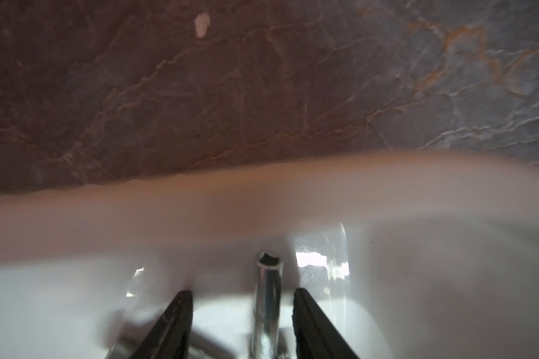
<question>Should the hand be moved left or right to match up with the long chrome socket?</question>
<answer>Right.</answer>
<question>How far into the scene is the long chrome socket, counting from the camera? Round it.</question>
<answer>0.09 meters.</answer>
